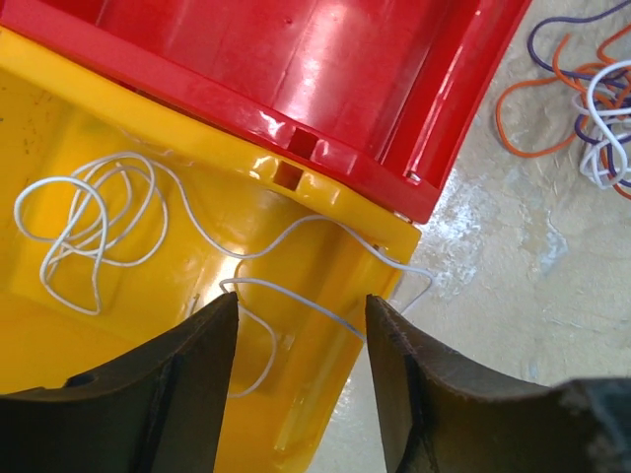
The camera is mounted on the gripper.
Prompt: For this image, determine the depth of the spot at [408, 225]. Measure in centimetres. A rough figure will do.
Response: From where the picture was taken, the spot at [408, 225] is about 14 centimetres away.

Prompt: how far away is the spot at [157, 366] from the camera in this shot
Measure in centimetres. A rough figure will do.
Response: Measured from the camera, the spot at [157, 366] is 8 centimetres away.

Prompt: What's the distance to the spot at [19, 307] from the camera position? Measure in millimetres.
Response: The camera sees the spot at [19, 307] at a depth of 175 millimetres.

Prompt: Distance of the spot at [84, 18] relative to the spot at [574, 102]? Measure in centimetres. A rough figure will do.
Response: Between the spot at [574, 102] and the spot at [84, 18], the distance is 23 centimetres.

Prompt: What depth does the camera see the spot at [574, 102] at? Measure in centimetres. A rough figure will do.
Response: The spot at [574, 102] sits 18 centimetres from the camera.

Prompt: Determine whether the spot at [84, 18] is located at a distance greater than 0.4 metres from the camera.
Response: no

